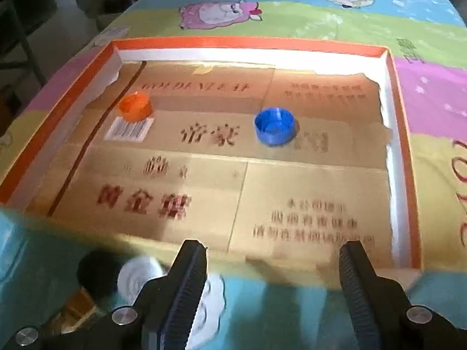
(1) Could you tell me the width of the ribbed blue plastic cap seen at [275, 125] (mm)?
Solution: About 33 millimeters.
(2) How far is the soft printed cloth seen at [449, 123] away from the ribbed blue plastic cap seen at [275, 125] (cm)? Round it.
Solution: About 16 centimeters.
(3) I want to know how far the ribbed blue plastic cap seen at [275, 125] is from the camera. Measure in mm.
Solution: About 267 millimeters.
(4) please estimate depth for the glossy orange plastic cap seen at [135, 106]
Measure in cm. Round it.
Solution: About 29 centimeters.
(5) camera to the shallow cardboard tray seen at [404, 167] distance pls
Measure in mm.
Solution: About 226 millimeters.
